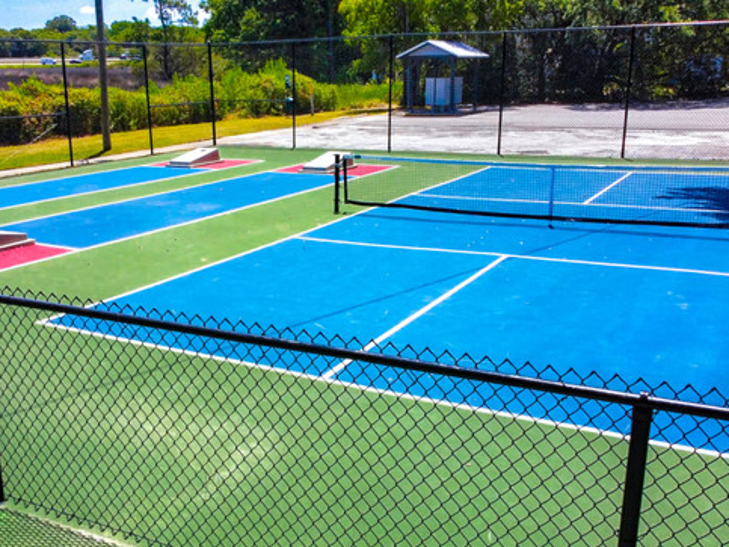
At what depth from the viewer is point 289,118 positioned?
125ft

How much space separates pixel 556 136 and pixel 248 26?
129 feet

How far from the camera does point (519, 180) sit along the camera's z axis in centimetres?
1959

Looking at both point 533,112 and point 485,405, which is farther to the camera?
point 533,112

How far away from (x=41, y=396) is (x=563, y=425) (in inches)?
174

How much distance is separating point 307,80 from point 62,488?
37516 mm

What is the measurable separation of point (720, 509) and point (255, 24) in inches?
2398

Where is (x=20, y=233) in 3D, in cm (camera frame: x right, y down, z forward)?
(-553, -64, 1216)

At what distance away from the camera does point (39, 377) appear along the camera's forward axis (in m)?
7.05

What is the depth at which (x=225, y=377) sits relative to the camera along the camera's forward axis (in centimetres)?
678

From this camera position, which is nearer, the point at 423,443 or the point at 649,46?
the point at 423,443

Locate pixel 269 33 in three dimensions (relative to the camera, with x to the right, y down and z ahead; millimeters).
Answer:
(-7466, -18746, 60709)

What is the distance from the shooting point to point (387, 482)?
209 inches

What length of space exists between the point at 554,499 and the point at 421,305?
4.43m

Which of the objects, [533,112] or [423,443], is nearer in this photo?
[423,443]

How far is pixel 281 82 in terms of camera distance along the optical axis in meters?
39.3

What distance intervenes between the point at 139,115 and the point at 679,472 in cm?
3143

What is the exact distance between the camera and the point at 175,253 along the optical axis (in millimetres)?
11947

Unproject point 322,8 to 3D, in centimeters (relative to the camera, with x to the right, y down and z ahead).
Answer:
(-334, -2076, 6100)

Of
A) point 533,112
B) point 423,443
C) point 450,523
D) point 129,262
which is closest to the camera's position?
point 450,523

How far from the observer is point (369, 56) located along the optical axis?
4759cm

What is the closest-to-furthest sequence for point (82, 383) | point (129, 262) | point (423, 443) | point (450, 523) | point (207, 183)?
point (450, 523) → point (423, 443) → point (82, 383) → point (129, 262) → point (207, 183)

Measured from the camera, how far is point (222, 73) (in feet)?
141
